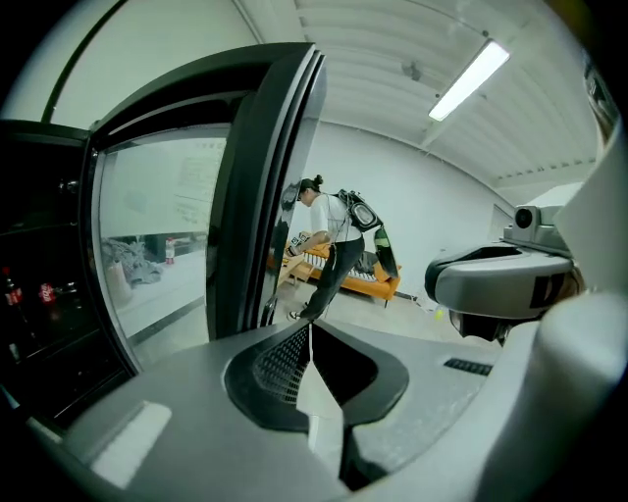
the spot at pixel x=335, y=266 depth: 4 feet
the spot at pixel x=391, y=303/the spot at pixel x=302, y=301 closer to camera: the spot at pixel x=302, y=301
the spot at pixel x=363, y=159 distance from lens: 7 feet
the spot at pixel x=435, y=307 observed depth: 7 feet
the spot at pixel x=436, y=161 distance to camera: 7 feet
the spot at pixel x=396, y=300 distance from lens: 8 feet
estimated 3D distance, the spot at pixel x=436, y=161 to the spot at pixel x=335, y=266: 10 feet
